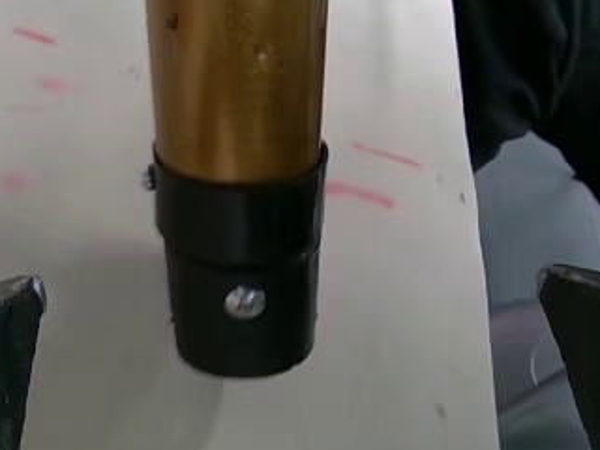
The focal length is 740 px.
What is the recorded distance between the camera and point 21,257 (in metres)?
0.137

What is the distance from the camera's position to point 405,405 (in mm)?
146

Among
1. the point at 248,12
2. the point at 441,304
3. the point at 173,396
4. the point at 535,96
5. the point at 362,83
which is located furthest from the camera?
the point at 535,96

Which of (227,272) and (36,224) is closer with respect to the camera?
(227,272)

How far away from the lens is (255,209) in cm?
10.7

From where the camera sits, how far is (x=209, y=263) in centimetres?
10.8

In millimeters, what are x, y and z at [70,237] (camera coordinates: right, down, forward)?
(-46, 3, 144)

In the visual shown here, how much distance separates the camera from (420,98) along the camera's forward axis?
0.724ft

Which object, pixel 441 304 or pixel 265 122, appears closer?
pixel 265 122

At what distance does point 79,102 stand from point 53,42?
0.075 ft

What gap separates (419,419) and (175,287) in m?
0.058

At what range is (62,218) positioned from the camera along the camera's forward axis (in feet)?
0.484

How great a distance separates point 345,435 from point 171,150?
63mm

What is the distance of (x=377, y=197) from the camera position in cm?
18.7

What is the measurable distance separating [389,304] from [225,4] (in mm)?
87

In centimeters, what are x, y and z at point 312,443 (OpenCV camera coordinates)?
(0.2, 3.9, 13.2)

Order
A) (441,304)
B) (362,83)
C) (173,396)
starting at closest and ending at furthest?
(173,396), (441,304), (362,83)

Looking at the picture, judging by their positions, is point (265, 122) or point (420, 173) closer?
point (265, 122)

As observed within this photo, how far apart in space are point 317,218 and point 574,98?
609 mm

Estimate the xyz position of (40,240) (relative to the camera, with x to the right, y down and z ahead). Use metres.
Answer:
(-0.051, 0.003, 0.142)

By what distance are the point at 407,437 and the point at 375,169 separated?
0.076 metres

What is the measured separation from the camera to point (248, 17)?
0.096 meters

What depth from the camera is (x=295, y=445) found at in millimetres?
130
